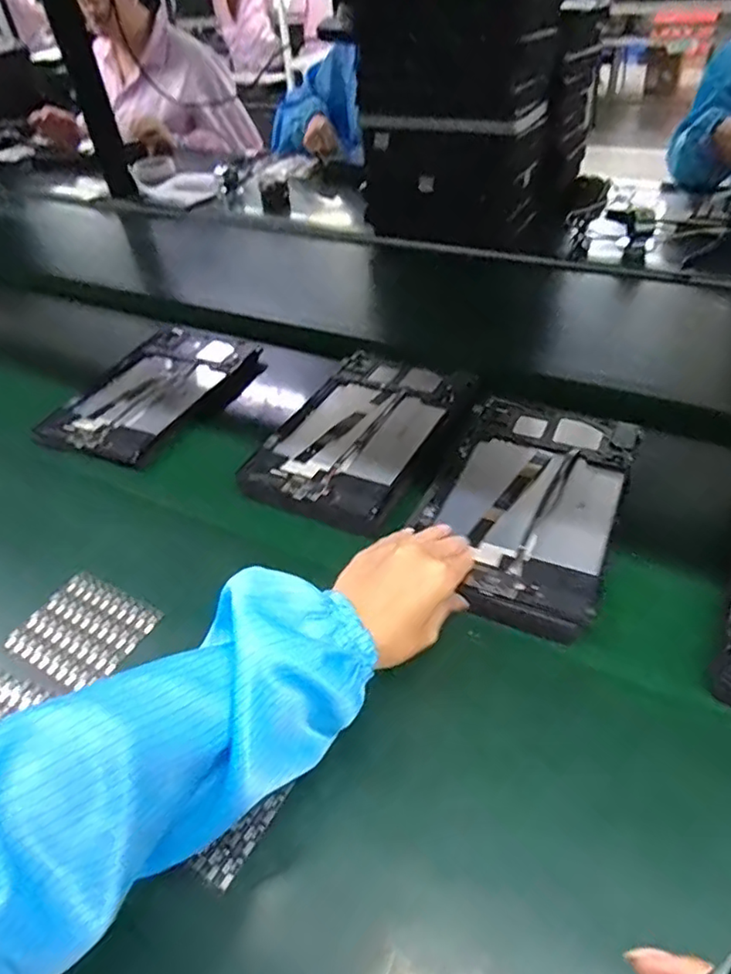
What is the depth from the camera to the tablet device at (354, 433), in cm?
60.5
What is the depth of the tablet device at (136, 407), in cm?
71.3
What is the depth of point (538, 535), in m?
0.508
